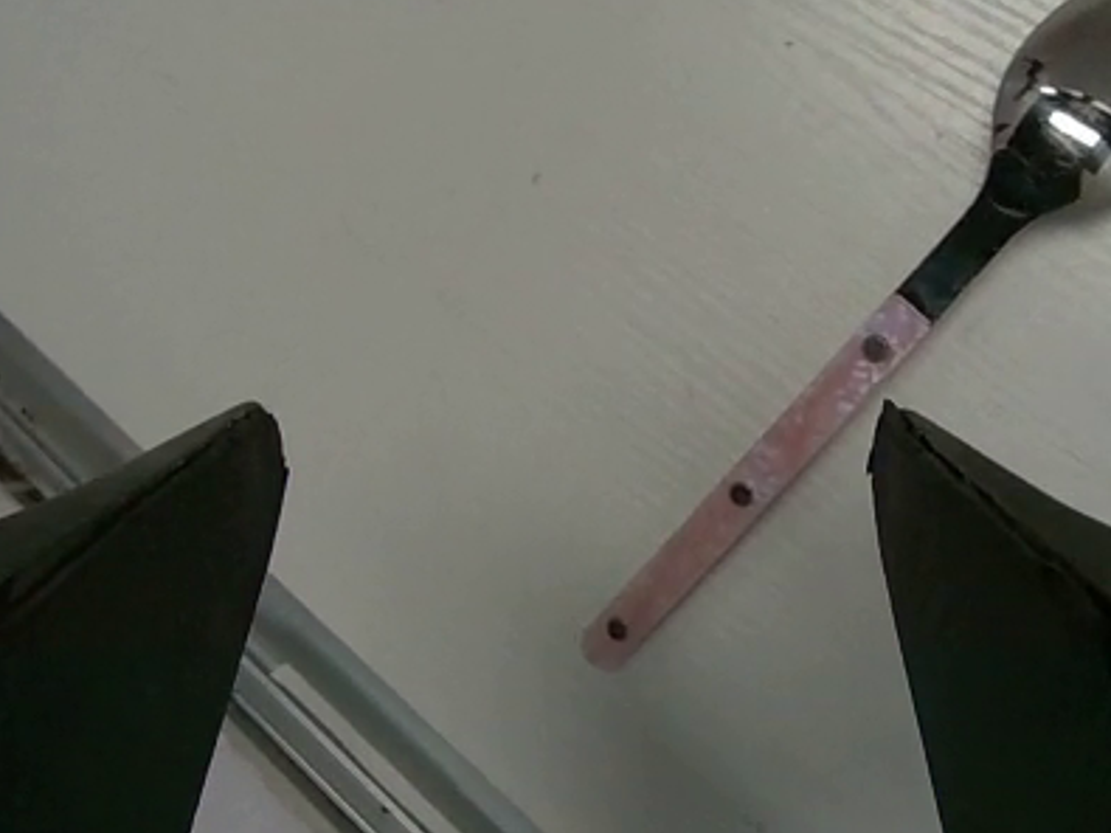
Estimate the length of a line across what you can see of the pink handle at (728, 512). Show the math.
Physical span ≈ 11.7 cm
Endpoints: (592, 663), (912, 311)
Apparent span = sqrt((912 - 592)^2 + (663 - 311)^2) = 476 px
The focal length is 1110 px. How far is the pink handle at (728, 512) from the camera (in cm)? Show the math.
Distance = focal length * physical span / apparent span = 1110 * 11.7 / 476 = 27.3 cm
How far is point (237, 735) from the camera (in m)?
0.307
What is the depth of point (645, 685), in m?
0.271
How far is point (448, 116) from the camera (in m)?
0.293
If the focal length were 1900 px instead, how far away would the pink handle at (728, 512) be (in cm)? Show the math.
Distance = focal length * physical span / apparent span = 1900 * 11.7 / 476 = 46.7 cm
